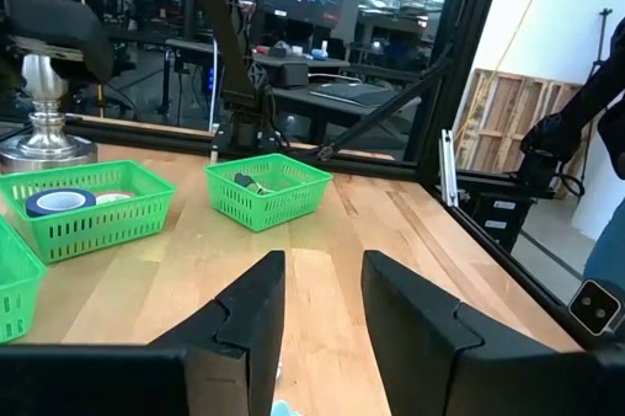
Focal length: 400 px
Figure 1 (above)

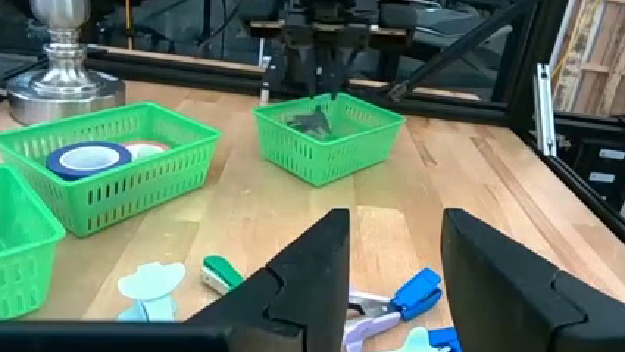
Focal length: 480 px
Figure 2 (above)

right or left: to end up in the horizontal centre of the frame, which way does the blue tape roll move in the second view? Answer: right
